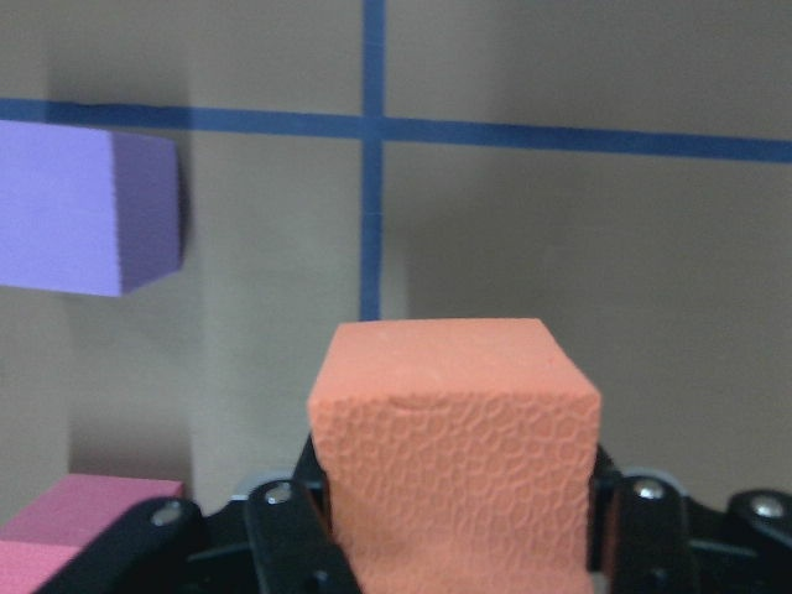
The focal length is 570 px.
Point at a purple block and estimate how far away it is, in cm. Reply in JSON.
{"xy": [89, 197], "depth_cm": 20.4}
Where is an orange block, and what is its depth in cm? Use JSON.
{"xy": [454, 427], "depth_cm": 11.8}
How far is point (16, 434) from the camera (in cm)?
26.7
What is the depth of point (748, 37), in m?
0.239
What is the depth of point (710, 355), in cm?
26.0
